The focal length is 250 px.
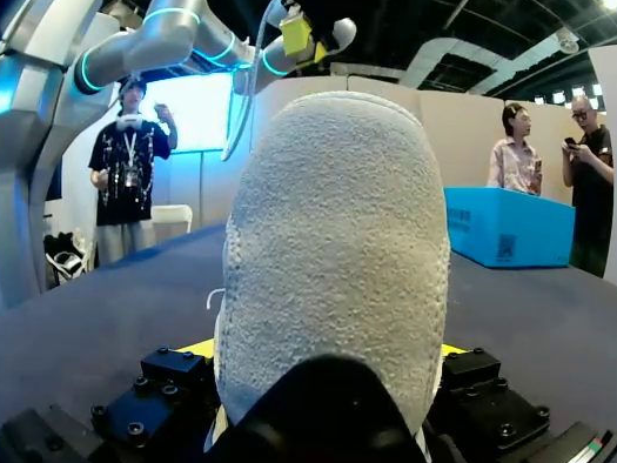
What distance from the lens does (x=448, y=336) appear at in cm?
16.2

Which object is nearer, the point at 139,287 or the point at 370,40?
the point at 139,287

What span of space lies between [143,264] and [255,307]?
35.5 cm

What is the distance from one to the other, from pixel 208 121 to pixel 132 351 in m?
1.879

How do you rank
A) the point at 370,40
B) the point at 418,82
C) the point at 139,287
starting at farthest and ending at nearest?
the point at 418,82 > the point at 370,40 > the point at 139,287

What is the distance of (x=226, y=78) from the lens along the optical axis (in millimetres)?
1608

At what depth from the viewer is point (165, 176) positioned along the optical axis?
1.804m

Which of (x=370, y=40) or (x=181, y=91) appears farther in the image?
(x=370, y=40)

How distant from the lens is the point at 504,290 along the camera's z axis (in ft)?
0.793

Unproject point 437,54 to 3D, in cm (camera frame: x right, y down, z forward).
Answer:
(233.6, -339.4, 328.9)

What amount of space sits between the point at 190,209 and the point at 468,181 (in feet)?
7.084

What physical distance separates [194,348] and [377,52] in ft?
17.840

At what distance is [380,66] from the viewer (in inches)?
168.83

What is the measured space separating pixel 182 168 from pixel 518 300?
2.052m

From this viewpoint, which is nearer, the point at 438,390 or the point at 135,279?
the point at 438,390

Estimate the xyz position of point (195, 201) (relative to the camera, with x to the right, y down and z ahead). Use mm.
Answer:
(-860, -237, 1742)

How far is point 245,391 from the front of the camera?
5.1cm

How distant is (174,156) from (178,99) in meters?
0.478

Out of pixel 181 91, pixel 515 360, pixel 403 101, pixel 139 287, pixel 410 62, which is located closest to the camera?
pixel 515 360

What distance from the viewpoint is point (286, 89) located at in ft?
5.979

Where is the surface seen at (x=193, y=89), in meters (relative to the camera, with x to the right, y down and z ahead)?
(-0.917, -1.127, 1.570)

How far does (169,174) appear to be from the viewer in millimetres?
1807

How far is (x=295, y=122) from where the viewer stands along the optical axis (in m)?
0.062
